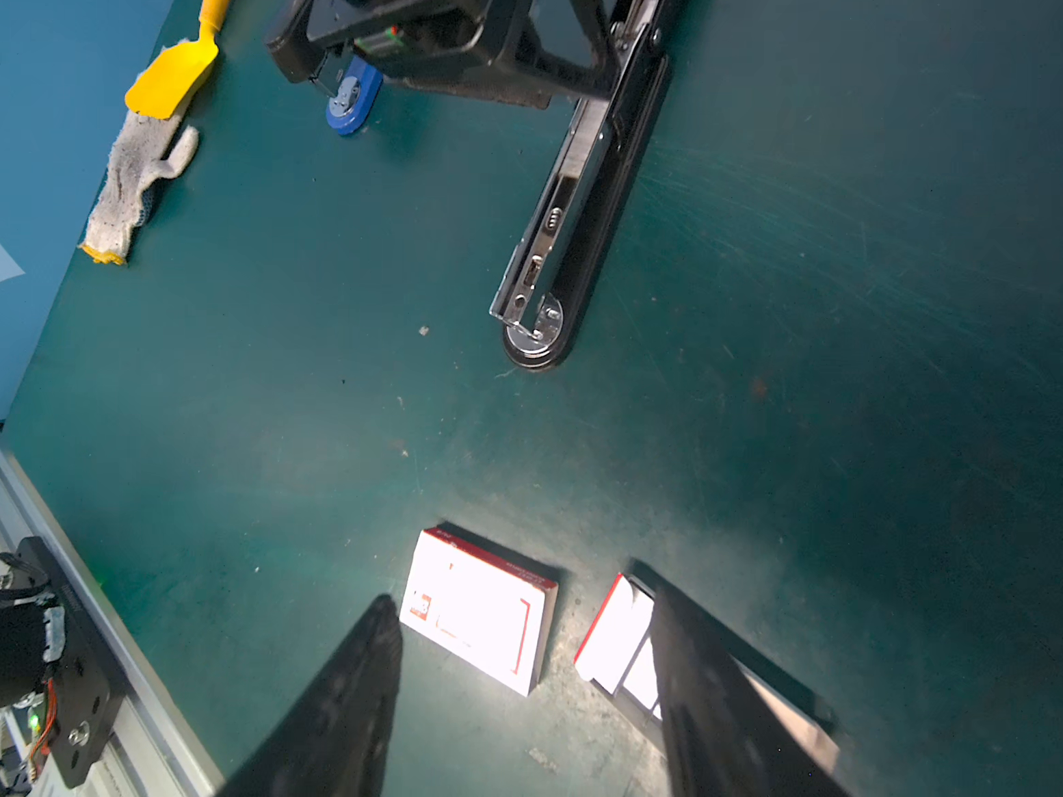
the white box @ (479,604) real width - 4.3 centimeters
